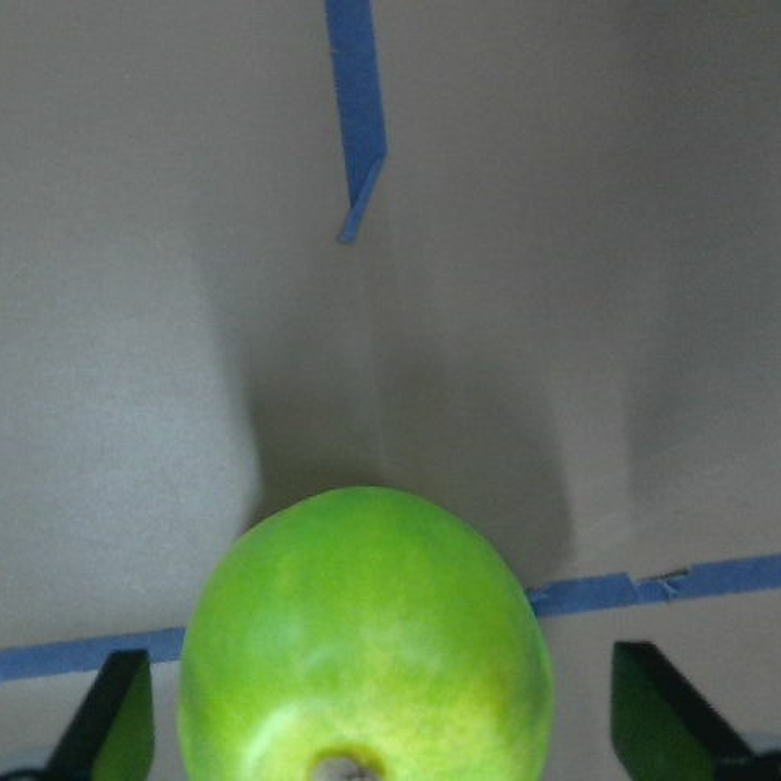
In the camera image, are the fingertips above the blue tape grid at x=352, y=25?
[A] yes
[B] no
[B] no
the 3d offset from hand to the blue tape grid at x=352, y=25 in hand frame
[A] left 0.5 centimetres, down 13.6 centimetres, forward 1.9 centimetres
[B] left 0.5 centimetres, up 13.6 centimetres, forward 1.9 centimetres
[B] left 0.5 centimetres, up 13.6 centimetres, forward 1.9 centimetres
